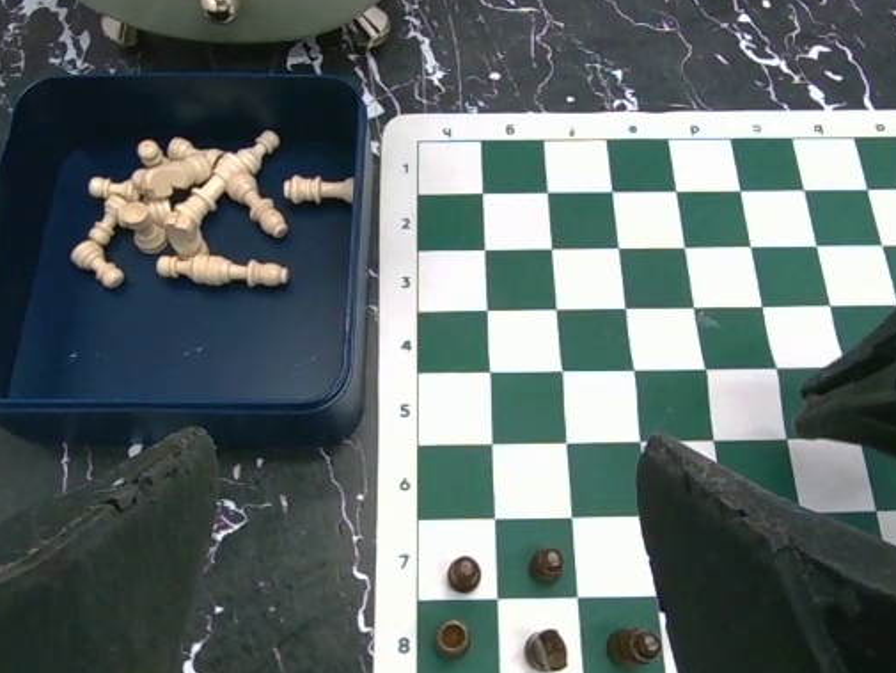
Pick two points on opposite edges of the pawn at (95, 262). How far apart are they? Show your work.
Real size ≈ 3.1 cm
Opposite edges: (78, 245), (118, 285)
Size in the image = √((118 - 78)² + (285 - 245)²) = 57 px
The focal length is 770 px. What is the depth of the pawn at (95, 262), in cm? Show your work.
Depth = focal length · real size / size in the image = 770 · 3.1 / 57 = 41.9 cm
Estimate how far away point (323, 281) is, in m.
0.41
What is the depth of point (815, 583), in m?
0.08
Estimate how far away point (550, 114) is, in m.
0.46
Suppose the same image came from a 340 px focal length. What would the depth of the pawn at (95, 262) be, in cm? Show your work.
Depth = focal length · real size / size in the image = 340 · 3.1 / 57 = 18.5 cm
